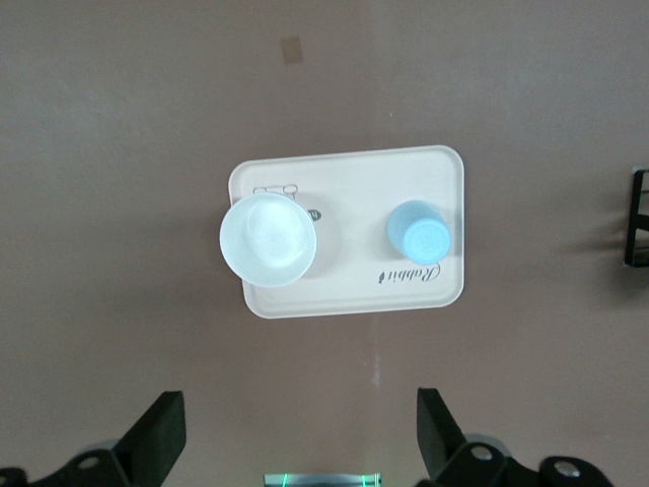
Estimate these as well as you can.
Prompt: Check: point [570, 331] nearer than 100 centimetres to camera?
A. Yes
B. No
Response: A

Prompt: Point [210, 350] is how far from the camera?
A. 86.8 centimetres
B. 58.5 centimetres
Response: B

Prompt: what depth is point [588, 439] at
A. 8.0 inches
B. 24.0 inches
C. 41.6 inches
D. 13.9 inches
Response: B

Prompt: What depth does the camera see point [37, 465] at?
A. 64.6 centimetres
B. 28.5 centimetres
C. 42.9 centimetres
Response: A

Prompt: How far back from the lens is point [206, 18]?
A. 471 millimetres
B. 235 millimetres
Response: A

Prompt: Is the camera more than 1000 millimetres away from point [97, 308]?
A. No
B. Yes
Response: A

